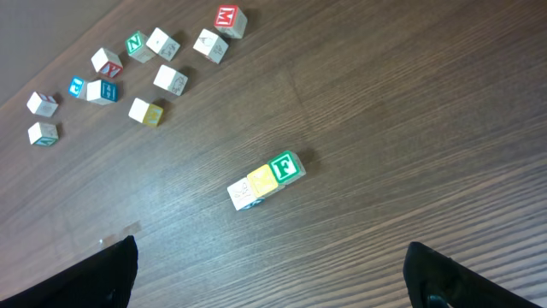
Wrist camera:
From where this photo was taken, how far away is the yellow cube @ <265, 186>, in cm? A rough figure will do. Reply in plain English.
About 32 cm from the camera.
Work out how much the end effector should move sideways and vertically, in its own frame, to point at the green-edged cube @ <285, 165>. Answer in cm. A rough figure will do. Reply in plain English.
Shift 2 cm right and 7 cm down.
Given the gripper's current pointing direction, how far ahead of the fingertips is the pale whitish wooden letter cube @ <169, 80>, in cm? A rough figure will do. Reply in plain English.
32 cm or so.
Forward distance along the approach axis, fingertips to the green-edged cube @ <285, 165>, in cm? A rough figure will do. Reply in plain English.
20 cm in the pointing direction.
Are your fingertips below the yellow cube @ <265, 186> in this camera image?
Yes.
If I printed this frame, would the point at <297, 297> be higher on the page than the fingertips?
No.
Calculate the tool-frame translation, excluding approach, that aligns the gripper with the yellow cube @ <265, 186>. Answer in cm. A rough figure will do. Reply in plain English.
The gripper should go 1 cm left and 9 cm down.
